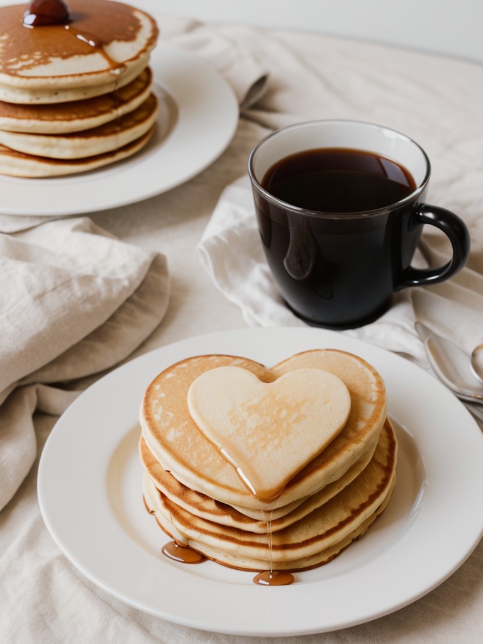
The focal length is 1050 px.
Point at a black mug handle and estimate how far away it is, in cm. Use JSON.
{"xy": [453, 237], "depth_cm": 55.4}
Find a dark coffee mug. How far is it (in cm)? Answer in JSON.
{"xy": [347, 219], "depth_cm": 53.6}
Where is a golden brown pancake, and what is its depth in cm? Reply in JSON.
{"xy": [298, 534], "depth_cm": 44.3}
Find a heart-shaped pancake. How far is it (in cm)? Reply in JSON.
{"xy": [268, 421], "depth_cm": 45.0}
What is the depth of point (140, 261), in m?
0.609
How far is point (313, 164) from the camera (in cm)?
60.1
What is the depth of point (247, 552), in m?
0.440
